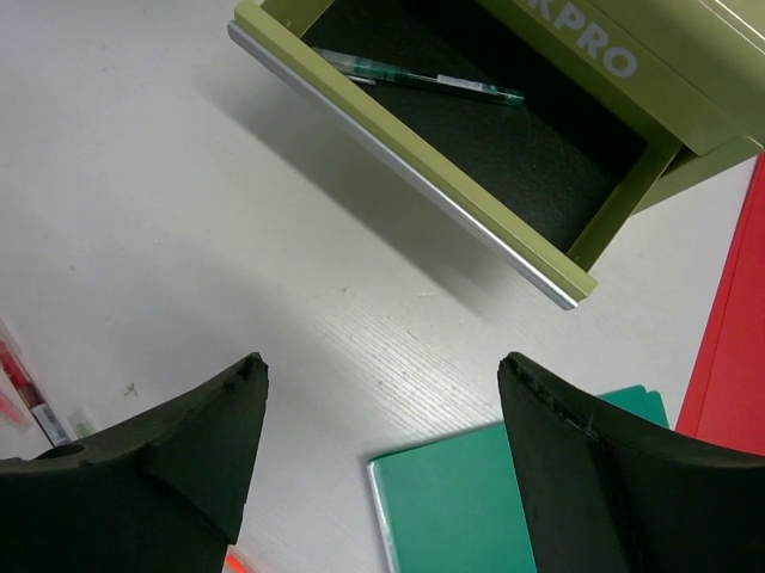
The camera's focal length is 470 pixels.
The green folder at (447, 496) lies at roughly 341 mm from the camera.
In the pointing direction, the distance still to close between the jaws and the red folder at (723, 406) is 100 mm.
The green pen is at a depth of 297 mm.
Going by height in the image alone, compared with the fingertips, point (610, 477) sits lower.
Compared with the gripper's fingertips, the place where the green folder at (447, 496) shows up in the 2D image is lower.
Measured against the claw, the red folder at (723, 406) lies right.
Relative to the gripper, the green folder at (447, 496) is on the right.
